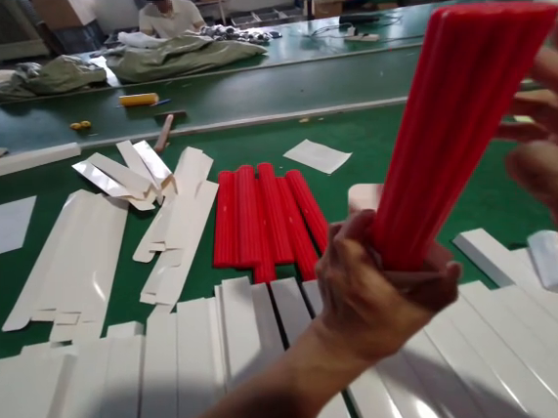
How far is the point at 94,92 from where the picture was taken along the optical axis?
1367 mm

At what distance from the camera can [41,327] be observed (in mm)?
576

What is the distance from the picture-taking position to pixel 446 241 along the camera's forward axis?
68.2 cm

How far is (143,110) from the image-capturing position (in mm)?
1119

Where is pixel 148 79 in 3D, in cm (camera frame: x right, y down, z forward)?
(-65.6, -84.6, 128.9)

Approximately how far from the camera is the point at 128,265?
660 mm

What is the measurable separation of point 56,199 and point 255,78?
1.123 metres

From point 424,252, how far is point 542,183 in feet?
0.373

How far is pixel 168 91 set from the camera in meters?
1.233

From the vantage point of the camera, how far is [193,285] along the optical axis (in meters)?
0.623

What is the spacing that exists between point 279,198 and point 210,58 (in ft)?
4.039

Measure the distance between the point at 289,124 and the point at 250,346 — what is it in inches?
29.72

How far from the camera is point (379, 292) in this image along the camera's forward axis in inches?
9.75

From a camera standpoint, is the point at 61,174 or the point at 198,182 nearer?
the point at 198,182

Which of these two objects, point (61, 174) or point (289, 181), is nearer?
point (289, 181)

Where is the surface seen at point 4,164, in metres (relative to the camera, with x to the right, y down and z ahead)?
(-0.927, -0.182, 0.908)

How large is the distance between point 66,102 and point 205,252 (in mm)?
1364

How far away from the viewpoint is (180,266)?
2.062ft

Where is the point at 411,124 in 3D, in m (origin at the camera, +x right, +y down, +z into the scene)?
(0.064, -0.053, 0.142)

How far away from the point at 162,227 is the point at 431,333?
0.509 metres
